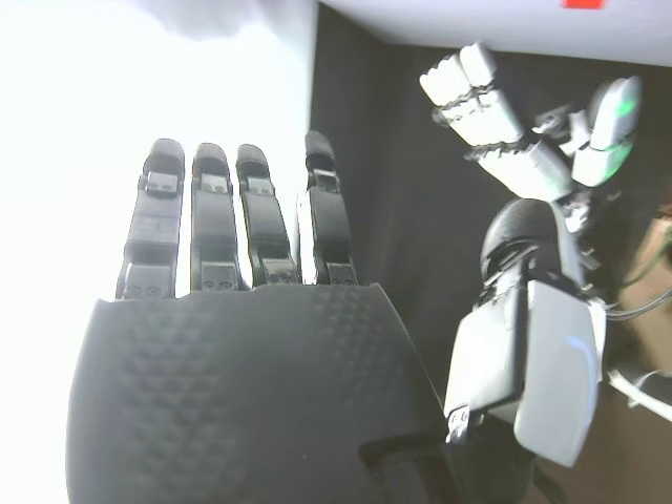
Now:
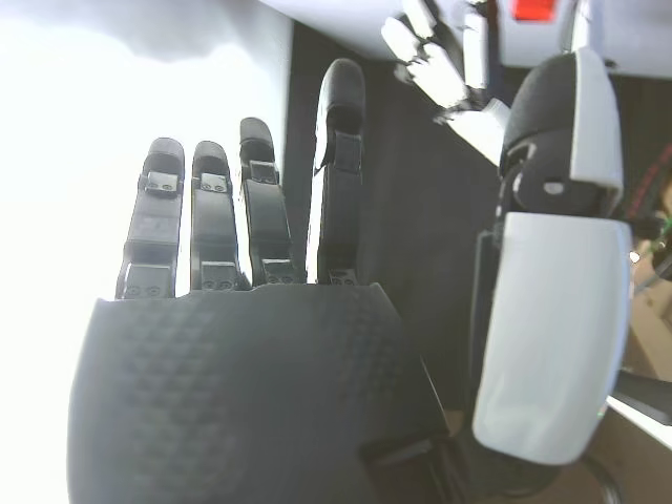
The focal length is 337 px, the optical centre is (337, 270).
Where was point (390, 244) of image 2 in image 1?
[403, 231]
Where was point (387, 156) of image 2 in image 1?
[404, 143]
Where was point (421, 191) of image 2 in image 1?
[437, 178]
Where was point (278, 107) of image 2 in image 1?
[301, 90]
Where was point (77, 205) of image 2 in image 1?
[107, 185]
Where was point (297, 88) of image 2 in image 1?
[320, 71]
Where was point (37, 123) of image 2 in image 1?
[70, 100]
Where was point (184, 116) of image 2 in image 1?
[211, 97]
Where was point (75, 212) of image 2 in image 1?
[105, 193]
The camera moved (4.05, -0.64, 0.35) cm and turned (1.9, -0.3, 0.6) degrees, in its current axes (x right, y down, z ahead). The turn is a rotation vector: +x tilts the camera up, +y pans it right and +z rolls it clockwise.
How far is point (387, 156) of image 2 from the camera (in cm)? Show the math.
In image 1: (404, 143)
Lens distortion: small
Without the rotation = (404, 143) rotated by (-1.9, 0.3, -0.6) degrees = (404, 155)
Disparity in x = 404 − 387 = 17 px
Pixels from centre = 404 − 337 = 67 px
Depth = (focal length × move right − pixels from centre × move ahead) / disparity = (337 × 4.05 − 67 × 0.35) / 17 = (1364.85 − 23.45) / 17 = 1341.4 / 17 = 78.9 cm
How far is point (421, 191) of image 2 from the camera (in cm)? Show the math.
In image 1: (437, 178)
Lens distortion: small
Without the rotation = (437, 178) rotated by (-1.9, 0.3, -0.6) degrees = (437, 189)
Disparity in x = 437 − 421 = 16 px
Pixels from centre = 437 − 337 = 100 px
Depth = (focal length × move right − pixels from centre × move ahead) / disparity = (337 × 4.05 − 100 × 0.35) / 16 = (1364.85 − 35) / 16 = 1329.85 / 16 = 83.1 cm
